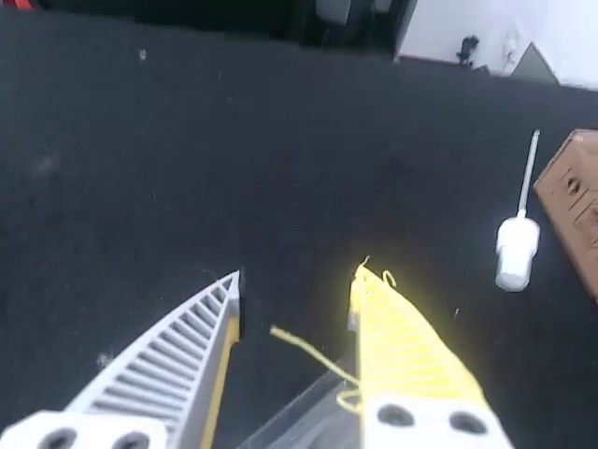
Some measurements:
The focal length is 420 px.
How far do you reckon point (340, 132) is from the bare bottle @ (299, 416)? 221 mm
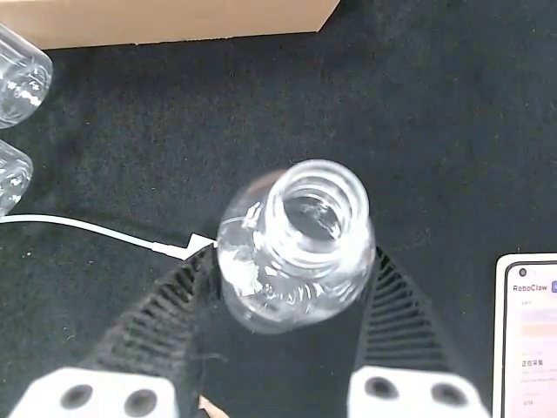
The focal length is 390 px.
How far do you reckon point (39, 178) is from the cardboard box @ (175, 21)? 105 mm
